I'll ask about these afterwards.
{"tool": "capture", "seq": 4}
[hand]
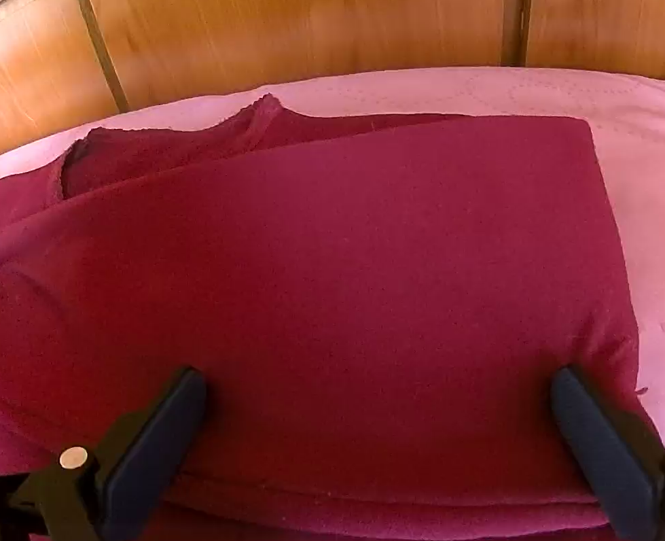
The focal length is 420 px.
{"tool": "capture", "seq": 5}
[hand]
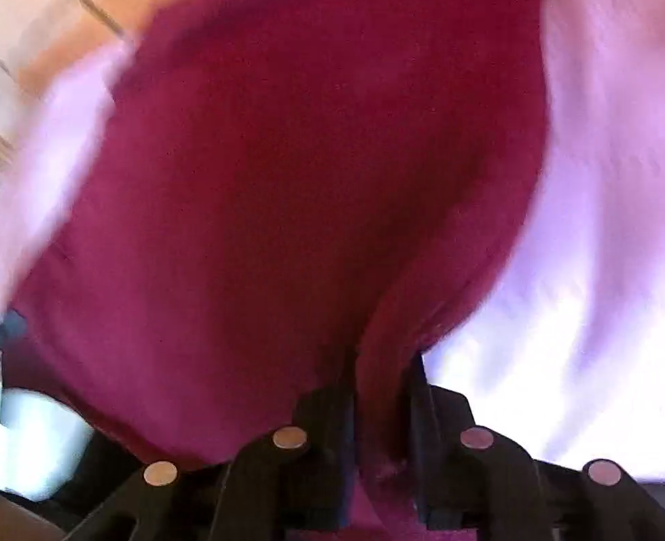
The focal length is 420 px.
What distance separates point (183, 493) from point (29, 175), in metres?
0.781 m
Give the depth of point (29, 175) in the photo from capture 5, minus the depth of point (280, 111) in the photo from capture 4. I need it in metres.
0.382 m
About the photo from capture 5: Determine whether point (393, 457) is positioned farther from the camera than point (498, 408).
no
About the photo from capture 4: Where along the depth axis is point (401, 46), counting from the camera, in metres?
0.325 m
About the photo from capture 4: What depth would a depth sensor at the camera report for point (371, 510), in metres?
0.093 m
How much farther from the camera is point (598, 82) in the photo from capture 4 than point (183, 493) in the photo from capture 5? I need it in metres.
0.201 m
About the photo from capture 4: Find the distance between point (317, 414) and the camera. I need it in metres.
0.114 m
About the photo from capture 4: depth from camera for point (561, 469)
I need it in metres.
0.089 m
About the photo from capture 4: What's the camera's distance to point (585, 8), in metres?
0.274 m
